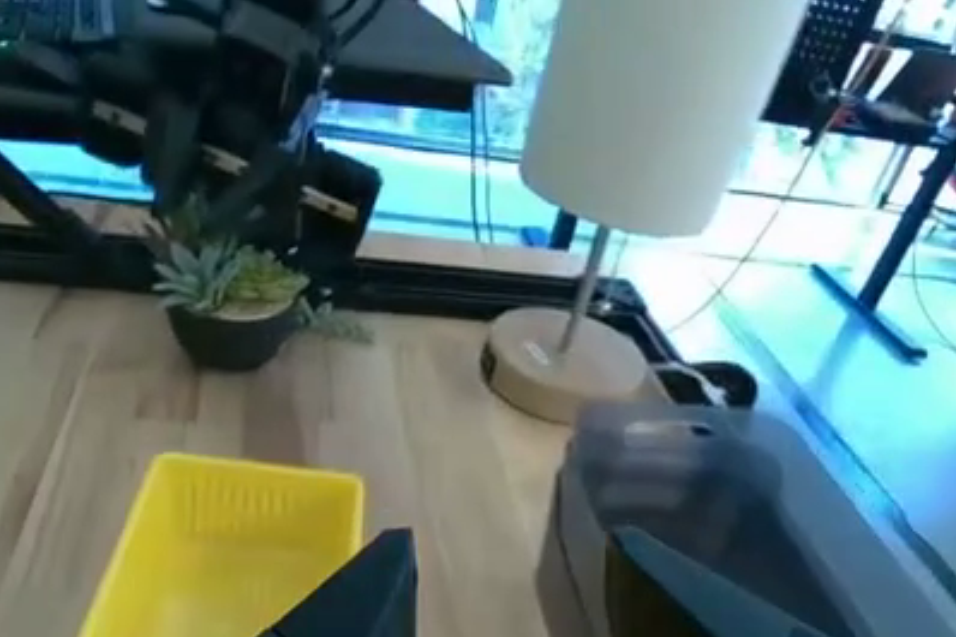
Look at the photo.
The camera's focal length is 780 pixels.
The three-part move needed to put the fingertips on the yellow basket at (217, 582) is 0.14 meters left, 0.18 meters down and 0.29 meters forward.
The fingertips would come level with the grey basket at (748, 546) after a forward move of 0.32 meters.
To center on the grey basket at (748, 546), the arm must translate right.
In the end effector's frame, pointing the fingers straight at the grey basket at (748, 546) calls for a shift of 0.18 meters right and 0.18 meters down.
